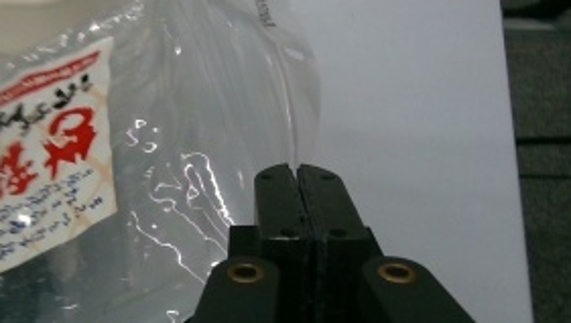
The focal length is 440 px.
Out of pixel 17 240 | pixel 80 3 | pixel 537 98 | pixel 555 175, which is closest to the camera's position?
pixel 17 240

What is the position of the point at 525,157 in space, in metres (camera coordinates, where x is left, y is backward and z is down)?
(-0.508, -0.974, -0.008)

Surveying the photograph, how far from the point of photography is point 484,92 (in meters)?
0.225

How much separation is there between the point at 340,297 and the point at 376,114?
15.6 cm

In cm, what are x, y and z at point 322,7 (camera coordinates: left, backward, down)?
(-2.3, -28.4, -9.8)

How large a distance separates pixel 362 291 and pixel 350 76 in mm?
186

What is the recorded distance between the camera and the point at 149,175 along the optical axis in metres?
0.199

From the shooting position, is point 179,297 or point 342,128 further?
point 342,128

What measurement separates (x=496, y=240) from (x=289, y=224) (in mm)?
128

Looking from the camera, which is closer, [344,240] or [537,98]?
[344,240]

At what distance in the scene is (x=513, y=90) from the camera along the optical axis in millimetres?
1087

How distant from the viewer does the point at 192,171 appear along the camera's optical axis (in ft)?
0.637

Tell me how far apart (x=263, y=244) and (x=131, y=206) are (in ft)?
0.431

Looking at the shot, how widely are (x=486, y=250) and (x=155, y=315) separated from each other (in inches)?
5.19

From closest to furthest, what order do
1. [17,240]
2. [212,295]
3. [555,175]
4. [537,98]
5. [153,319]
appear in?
[212,295] → [153,319] → [17,240] → [555,175] → [537,98]

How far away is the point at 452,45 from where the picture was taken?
24.8 cm

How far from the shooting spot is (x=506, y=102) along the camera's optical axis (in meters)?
0.220

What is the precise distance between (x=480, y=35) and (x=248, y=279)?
0.231 metres

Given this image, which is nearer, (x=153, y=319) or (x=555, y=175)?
(x=153, y=319)

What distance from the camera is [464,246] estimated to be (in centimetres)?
17.9

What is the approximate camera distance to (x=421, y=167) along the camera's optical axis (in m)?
0.203

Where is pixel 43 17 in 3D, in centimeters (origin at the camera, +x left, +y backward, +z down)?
(13.4, -23.7, -8.0)

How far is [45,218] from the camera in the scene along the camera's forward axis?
0.193 m
